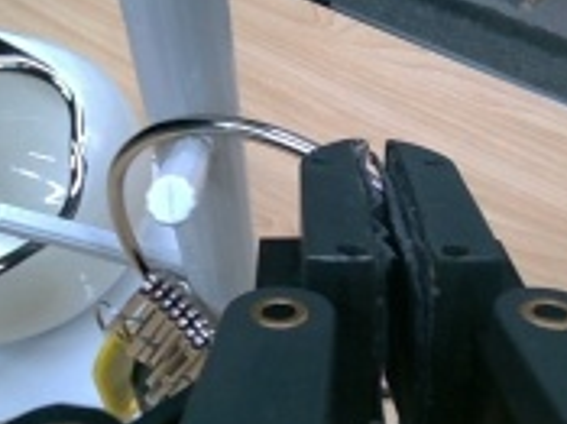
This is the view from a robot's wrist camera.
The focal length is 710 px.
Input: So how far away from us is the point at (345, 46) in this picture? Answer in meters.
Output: 0.486
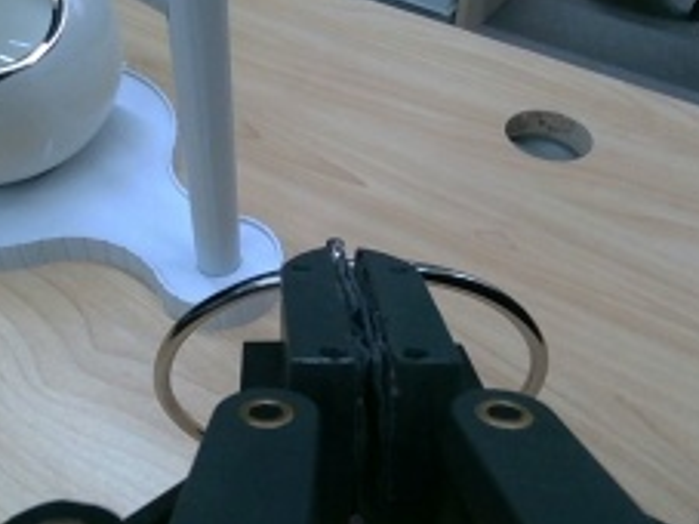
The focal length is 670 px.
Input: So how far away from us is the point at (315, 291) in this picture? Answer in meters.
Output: 0.098
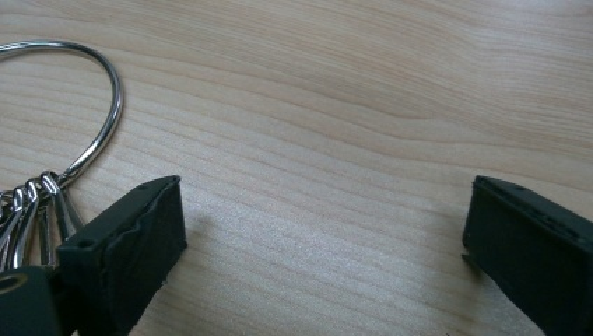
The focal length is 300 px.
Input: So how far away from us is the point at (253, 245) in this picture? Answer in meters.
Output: 0.097
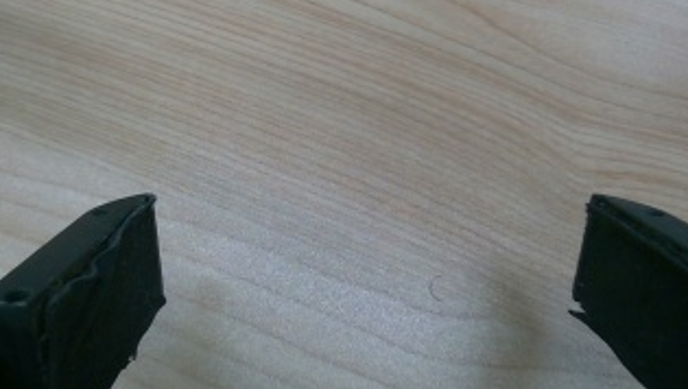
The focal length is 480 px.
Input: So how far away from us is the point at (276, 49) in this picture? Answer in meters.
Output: 0.142
